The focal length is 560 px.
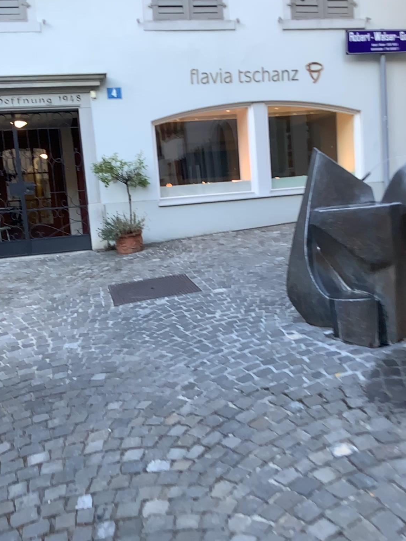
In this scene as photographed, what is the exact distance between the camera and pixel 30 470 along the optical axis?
2568 mm

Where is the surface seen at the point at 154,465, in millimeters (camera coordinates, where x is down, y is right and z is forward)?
(842, -211, 2450)

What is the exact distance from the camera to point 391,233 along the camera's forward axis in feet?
10.7

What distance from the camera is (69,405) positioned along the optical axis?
3.17 metres

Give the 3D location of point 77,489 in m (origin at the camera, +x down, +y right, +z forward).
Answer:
(0.91, -0.52, 2.37)

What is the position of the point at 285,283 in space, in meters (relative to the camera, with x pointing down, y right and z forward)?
(0.09, 0.58, 3.92)

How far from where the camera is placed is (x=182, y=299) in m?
4.94

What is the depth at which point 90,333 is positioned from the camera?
4321mm

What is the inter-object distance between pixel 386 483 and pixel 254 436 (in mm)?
635

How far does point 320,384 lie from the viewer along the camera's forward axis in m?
2.92

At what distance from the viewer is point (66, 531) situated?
212cm

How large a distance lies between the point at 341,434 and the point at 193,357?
1317mm

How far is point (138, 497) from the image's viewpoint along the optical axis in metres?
2.25

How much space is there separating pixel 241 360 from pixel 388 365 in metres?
0.88

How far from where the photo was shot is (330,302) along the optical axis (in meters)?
3.53
